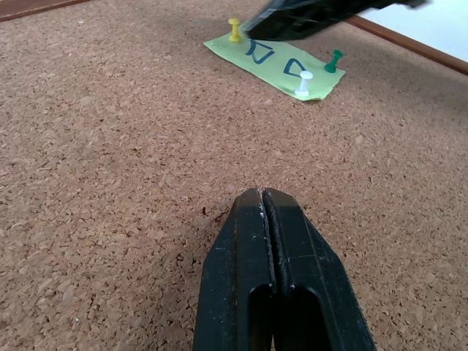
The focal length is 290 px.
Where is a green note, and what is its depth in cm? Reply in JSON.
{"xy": [276, 62], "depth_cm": 17.7}
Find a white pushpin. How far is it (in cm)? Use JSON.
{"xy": [306, 76], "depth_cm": 15.0}
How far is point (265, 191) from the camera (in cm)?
10.1
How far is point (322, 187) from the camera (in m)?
0.12
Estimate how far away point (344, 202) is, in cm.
11.8
